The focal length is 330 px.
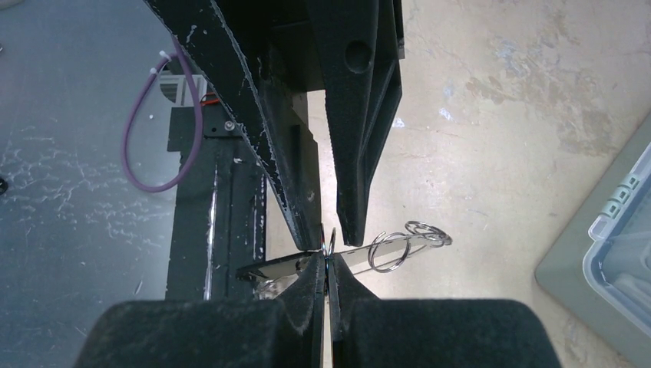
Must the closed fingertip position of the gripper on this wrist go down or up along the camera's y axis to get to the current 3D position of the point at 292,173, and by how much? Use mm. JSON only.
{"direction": "up", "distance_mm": 32}

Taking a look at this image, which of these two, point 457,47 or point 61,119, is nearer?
point 61,119

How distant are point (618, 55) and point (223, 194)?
62.7 centimetres

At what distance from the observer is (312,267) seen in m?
0.111

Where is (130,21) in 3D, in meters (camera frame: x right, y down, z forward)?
(-0.303, -0.252, 0.495)

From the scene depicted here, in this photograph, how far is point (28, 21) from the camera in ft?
1.605

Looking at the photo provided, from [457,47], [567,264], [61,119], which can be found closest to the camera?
[567,264]

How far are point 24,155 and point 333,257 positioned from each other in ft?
1.656

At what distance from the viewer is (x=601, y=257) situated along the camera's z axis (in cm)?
29.9

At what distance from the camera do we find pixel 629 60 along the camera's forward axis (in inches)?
20.05

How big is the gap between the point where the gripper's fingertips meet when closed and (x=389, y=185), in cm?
29.9

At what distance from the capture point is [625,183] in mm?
326

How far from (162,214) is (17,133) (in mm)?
232

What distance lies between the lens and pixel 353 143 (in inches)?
4.55

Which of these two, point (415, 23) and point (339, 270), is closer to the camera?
point (339, 270)

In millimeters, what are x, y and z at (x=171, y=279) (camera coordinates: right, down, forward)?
(-186, 106, 386)

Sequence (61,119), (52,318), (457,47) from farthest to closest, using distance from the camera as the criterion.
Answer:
(457,47), (61,119), (52,318)

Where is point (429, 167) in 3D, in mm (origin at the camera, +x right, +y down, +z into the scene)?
(131, -28, 445)

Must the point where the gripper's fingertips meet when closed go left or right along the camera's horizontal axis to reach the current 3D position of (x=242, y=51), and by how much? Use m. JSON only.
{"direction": "left", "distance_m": 0.026}

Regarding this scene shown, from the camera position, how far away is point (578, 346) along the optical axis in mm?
381

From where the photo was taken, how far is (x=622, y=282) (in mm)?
284

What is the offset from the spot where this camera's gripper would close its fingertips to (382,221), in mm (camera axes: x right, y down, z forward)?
(66, 15, 273)

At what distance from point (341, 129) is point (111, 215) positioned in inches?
15.97

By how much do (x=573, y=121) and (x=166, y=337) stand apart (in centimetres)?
58.3

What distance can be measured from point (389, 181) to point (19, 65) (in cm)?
54.3

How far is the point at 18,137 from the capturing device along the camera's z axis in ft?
1.421

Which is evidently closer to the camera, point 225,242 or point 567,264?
point 567,264
